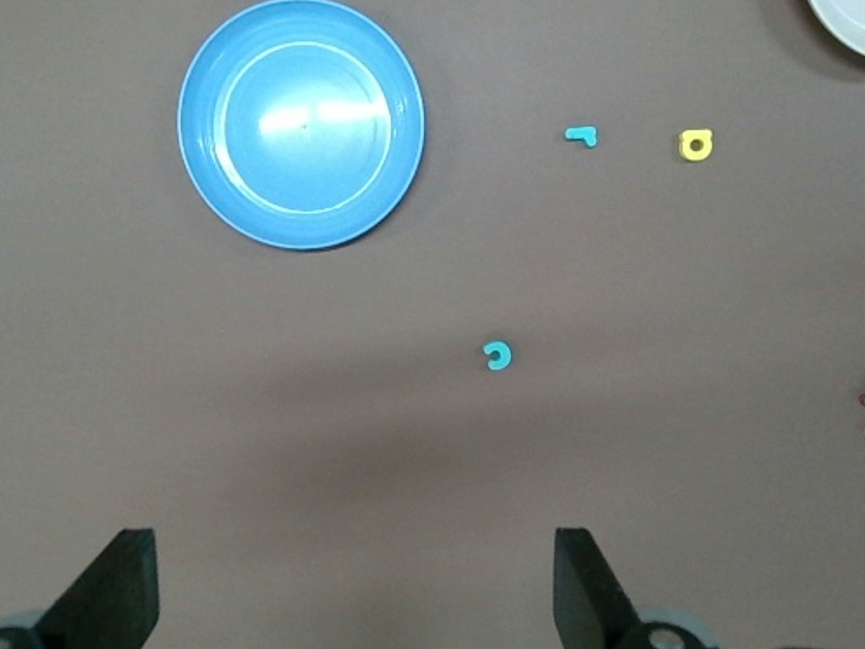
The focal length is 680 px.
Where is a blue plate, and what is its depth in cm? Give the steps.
Location: (299, 103)
Edges: (178, 123), (422, 123)
Size in pixels = 422 - 178 = 244 px
Real size ~ 19.6 cm
Distance from the camera = focal length * real size / size in pixels = 680 * 19.6 / 244 = 54.6 cm
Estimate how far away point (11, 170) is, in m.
0.563
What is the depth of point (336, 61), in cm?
54.3
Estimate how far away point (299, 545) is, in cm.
61.0
